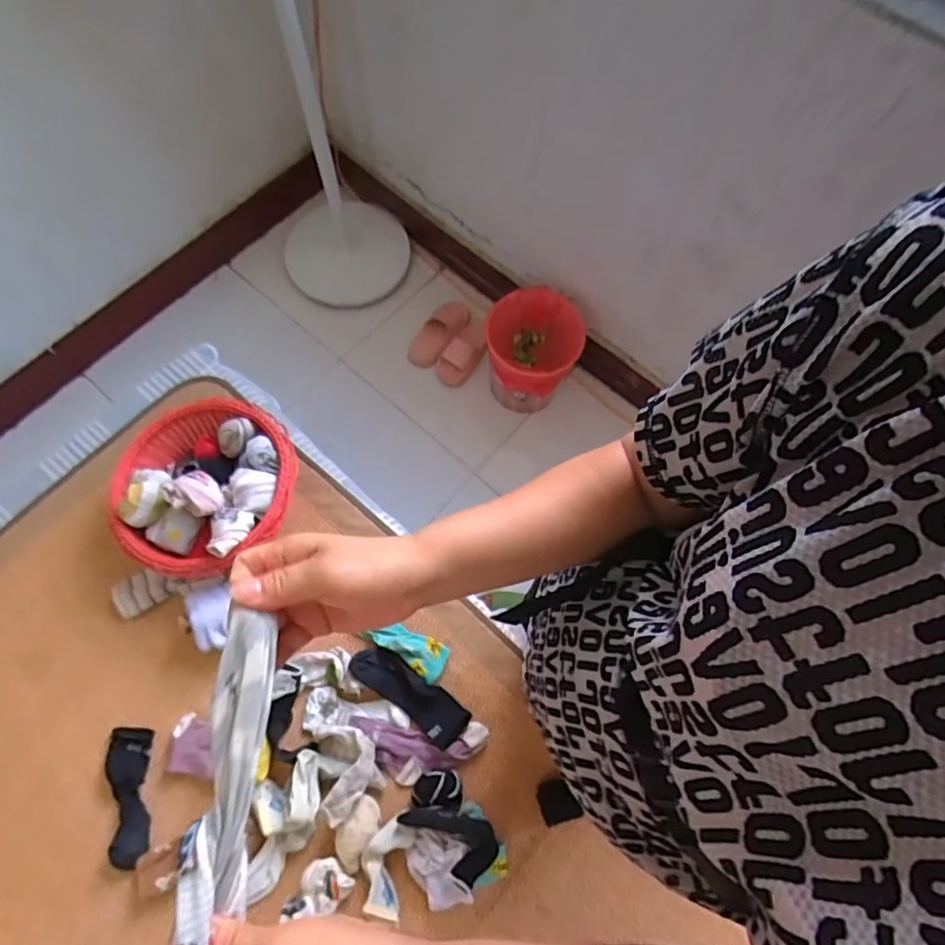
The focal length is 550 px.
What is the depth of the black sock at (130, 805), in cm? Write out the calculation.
Edge pixels: (130, 727), (125, 870)
Real size ≈ 20.9 cm
Size in the image = √((130 - 125)² + (870 - 727)²) = 143 px
Depth = focal length · real size / size in the image = 550 · 20.9 / 143 = 80.4 cm
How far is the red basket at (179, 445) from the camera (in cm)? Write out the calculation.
Edge pixels: (108, 487), (294, 487)
Real size ≈ 30.0 cm
Size in the image = 294 - 108 = 186 px
Depth = focal length · real size / size in the image = 550 · 30.0 / 186 = 88.7 cm
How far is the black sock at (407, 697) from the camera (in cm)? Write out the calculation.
Edge pixels: (359, 650), (461, 736)
Real size ≈ 20.0 cm
Size in the image = √((461 - 359)² + (736 - 650)²) = 133 px
Depth = focal length · real size / size in the image = 550 · 20.0 / 133 = 82.7 cm
